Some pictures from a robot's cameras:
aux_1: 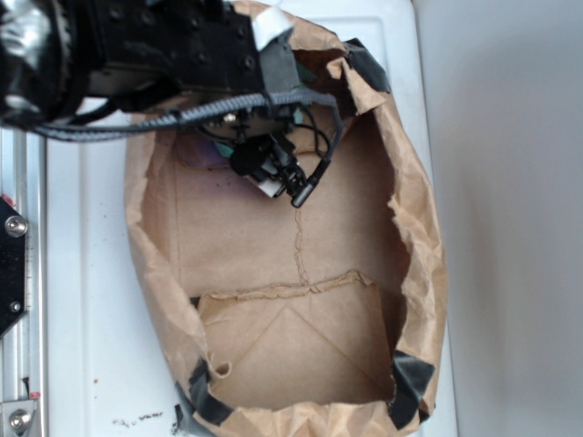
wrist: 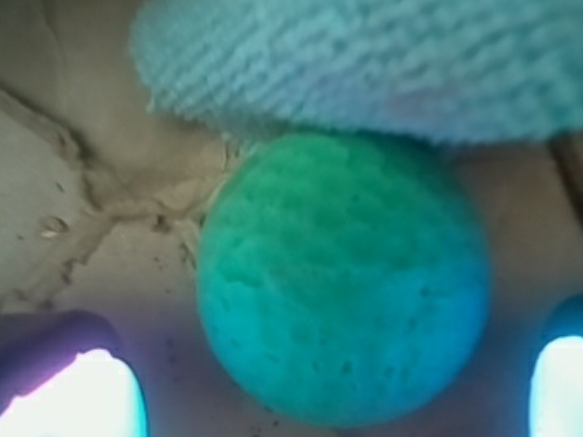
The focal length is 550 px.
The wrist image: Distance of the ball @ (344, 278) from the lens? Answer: Approx. 6.3 cm.
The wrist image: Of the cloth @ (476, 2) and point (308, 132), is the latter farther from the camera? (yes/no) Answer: Yes.
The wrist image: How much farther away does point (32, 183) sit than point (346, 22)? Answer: Approx. 4.9 cm.
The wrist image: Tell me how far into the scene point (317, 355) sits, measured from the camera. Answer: Approx. 6.6 cm.
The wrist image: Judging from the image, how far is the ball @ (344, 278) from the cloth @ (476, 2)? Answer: Approx. 3.4 cm.
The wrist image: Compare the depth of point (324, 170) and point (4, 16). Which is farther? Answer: Point (4, 16).
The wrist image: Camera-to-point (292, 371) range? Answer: Approx. 6.8 cm.
